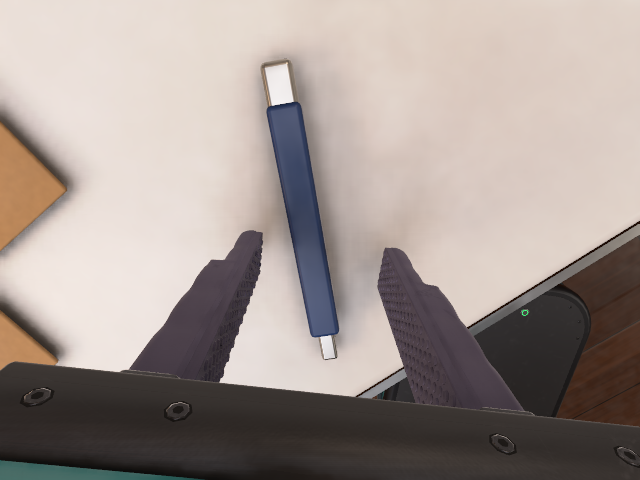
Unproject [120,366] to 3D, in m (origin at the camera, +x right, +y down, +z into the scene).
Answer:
(-0.133, 0.084, 0.256)

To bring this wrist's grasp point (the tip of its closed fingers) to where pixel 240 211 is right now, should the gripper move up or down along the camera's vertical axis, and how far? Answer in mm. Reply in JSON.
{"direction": "up", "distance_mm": 27}

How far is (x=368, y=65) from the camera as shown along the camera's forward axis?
0.198m

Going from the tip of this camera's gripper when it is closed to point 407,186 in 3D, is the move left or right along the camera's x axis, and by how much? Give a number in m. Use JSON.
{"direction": "right", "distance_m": 0.049}

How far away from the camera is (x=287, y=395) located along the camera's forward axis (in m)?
0.074

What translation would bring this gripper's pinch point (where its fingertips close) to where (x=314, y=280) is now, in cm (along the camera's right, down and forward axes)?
(-0.4, 1.2, 1.1)

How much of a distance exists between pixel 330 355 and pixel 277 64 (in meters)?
0.169

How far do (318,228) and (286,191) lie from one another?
2.7 centimetres

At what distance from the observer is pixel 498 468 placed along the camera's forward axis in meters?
0.064

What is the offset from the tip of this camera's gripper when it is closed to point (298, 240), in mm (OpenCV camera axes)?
(-13, -11, 3)

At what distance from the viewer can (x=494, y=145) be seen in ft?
0.691

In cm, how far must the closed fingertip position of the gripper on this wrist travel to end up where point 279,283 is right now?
4.2

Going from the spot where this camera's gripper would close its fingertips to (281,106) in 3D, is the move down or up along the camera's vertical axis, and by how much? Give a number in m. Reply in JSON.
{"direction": "up", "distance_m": 0.077}

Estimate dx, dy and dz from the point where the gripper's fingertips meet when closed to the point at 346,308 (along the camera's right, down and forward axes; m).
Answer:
(0.016, 0.032, 0.034)

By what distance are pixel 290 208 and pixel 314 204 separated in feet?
0.043

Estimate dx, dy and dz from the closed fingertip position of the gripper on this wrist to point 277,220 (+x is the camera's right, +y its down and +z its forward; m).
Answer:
(-0.026, -0.022, 0.016)

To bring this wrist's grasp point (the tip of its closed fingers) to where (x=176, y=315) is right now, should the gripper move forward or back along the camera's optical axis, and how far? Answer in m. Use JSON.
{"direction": "back", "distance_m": 0.093}

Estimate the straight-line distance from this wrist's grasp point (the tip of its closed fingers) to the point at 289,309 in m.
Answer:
0.052

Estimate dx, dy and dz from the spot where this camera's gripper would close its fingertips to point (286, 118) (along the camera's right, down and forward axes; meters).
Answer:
(-0.017, -0.071, -0.017)

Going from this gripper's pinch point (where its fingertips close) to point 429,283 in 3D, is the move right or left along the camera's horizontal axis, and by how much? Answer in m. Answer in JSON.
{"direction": "right", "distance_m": 0.067}
